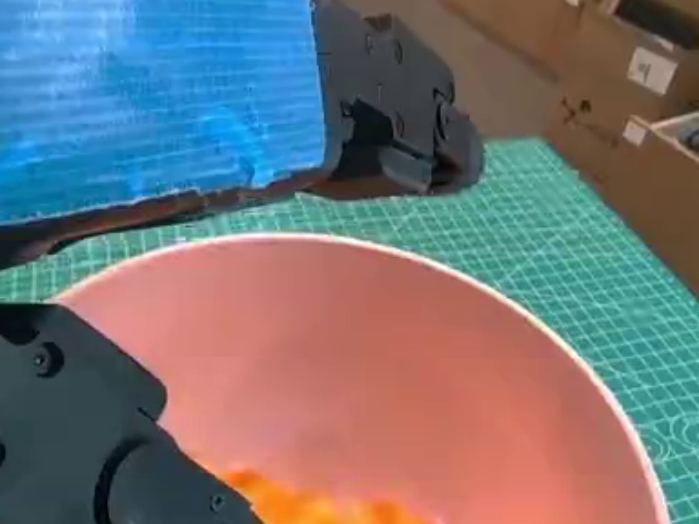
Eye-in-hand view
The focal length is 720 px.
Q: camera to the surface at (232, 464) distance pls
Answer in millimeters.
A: 259mm
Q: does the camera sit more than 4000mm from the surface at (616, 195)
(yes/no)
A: No
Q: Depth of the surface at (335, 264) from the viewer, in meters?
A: 0.257m
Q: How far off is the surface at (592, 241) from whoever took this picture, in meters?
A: 0.448m
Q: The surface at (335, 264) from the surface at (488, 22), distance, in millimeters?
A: 2357mm
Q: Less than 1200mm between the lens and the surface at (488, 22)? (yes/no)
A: No
